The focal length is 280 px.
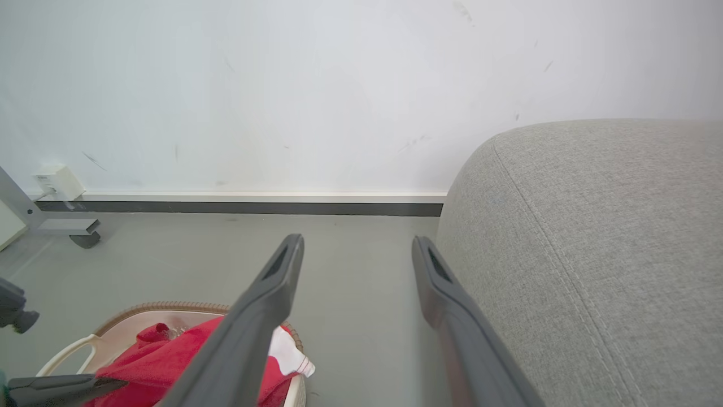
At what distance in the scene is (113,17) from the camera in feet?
1.566

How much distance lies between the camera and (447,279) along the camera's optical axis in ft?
0.279

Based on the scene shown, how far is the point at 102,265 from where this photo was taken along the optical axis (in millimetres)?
659

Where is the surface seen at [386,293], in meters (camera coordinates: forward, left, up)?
(0.560, -0.053, -0.140)

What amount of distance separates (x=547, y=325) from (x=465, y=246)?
126 millimetres

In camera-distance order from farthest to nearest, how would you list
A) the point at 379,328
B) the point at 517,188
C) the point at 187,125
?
the point at 187,125 > the point at 379,328 > the point at 517,188

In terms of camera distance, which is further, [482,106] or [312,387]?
[482,106]

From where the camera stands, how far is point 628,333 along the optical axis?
0.447 ft

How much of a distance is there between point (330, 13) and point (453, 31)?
8.32 inches

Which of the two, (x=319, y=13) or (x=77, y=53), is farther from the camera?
(x=77, y=53)

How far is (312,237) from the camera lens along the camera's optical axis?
69.6cm

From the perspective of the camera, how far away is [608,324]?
144 millimetres

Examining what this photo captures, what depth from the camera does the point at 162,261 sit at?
0.660m

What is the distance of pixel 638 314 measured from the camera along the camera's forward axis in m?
0.139

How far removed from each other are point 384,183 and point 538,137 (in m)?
0.407

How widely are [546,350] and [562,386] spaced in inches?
0.85

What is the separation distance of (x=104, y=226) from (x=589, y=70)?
1.228 metres

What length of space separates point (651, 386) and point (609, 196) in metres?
0.134

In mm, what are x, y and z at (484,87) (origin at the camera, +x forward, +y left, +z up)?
(506, -235, 260)

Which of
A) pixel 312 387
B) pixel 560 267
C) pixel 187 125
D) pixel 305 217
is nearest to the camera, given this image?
pixel 560 267

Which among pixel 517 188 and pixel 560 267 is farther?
pixel 517 188

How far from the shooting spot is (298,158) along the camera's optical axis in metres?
0.648

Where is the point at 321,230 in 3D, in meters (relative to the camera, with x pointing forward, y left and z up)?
(0.712, 0.100, -0.013)
